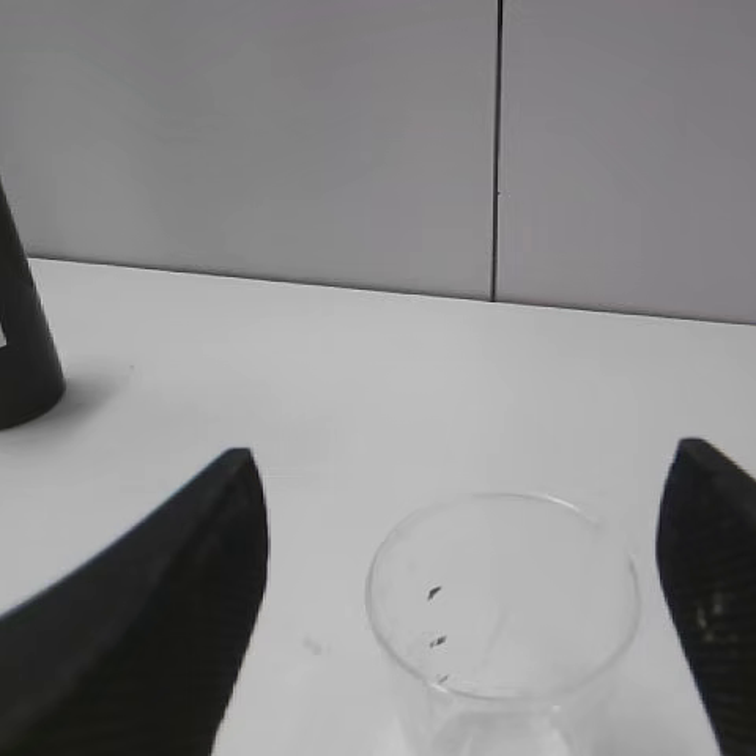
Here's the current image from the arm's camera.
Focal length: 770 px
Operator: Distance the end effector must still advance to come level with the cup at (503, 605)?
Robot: Looks like 136 mm.
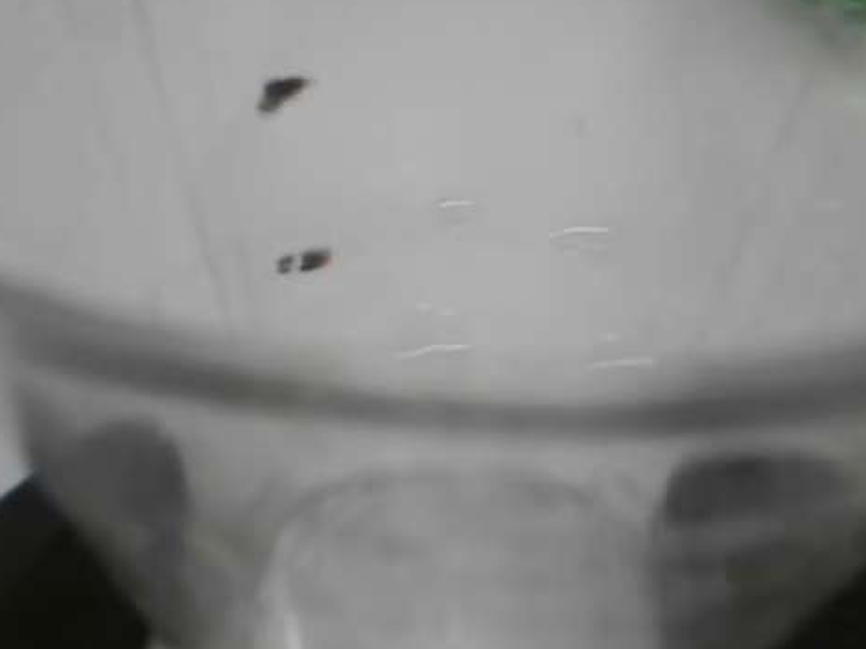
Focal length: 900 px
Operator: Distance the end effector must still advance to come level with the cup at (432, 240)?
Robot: Looks like 59 mm.
